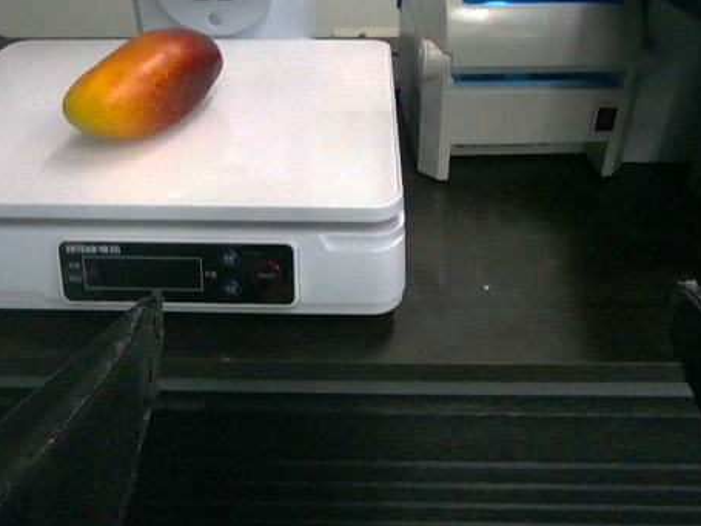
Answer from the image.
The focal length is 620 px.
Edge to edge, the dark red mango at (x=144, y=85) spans 58 mm.
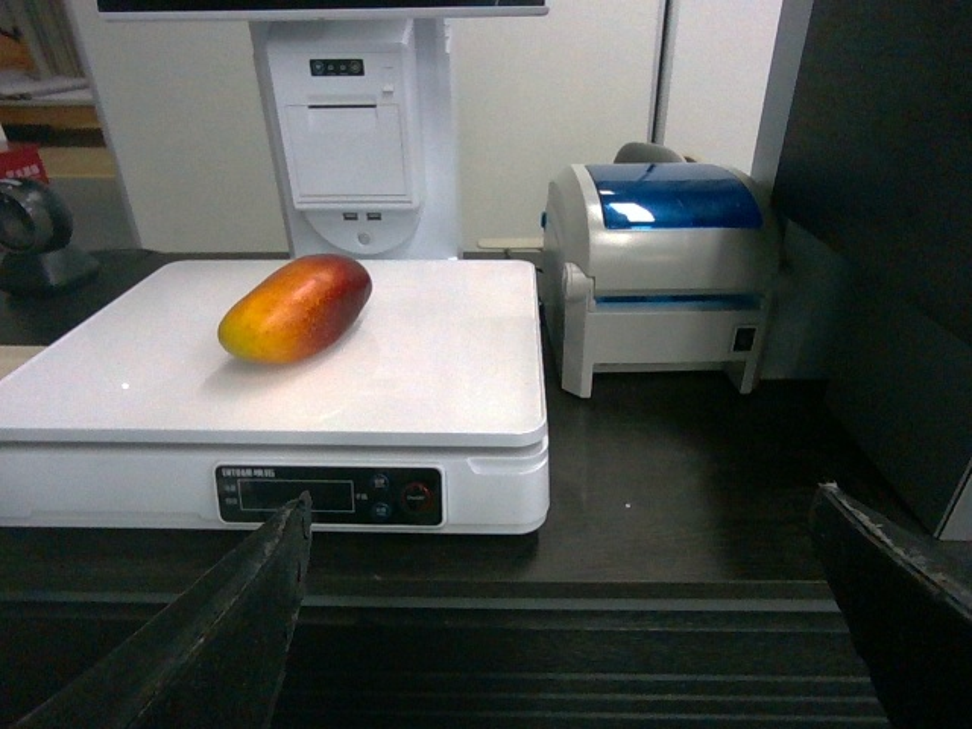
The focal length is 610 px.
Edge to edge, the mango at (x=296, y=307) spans 59 mm.
